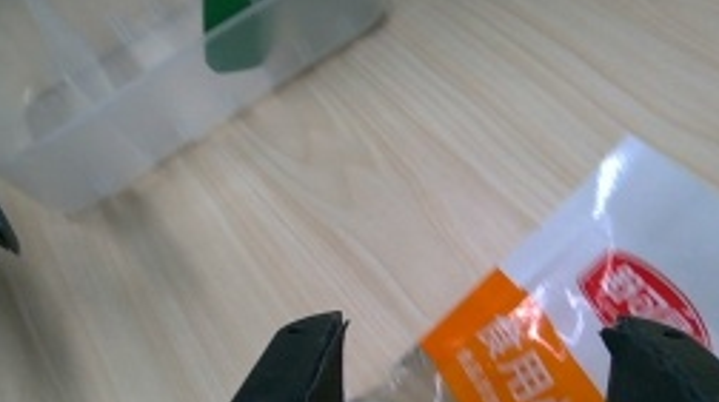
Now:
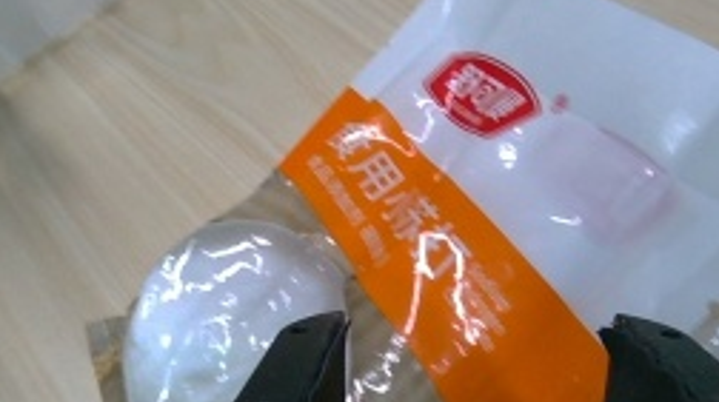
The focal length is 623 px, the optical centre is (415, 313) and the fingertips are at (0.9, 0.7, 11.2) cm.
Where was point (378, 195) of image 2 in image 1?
[525, 397]
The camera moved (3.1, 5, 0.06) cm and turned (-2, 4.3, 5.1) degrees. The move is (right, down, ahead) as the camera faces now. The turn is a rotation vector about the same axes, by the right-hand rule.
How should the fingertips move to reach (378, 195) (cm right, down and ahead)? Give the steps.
In image 1: (525, 397)
Lens distortion: small
With the camera's turn undone = (525, 397) rotated by (2, -4.3, -5.1) degrees = (483, 366)
Parallax in y = 366 − 195 = 171 px
Pixels from centre = 366 − 313 = 53 px
Depth = (focal length × move down − pixels from centre × move ahead) / parallax = (623 × 5 − 53 × 0.06) / 171 = (3115 − 3.18) / 171 = 3111.82 / 171 = 18.2 cm
Right of the camera = (x − centre x) × depth / focal length = (378 − 415) × 18.2 / 623 = -1.1 cm
Down from the camera = (y − centre y) × depth / focal length = (195 − 313) × 18.2 / 623 = -3.4 cm
From the fingertips = (right, down, depth) − fingertips = (-1.1, -3.4, 18.2) − (0.9, 0.7, 11.2) = (-2.0, -4.1, 7.0) cm
If I closed now, would that point be between the fingertips? no
